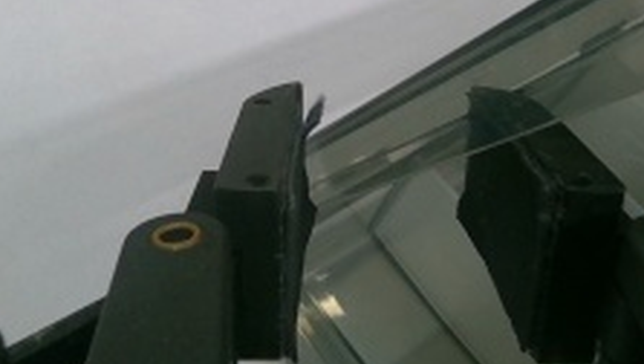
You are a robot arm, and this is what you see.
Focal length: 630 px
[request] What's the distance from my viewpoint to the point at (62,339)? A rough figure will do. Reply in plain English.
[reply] Looking through the camera, the point at (62,339) is about 0.07 metres away.
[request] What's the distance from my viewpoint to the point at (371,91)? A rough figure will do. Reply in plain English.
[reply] Looking through the camera, the point at (371,91) is about 0.24 metres away.
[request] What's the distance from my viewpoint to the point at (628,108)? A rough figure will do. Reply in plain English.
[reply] Looking through the camera, the point at (628,108) is about 0.22 metres away.
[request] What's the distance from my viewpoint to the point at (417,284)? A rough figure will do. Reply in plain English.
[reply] Looking through the camera, the point at (417,284) is about 0.19 metres away.
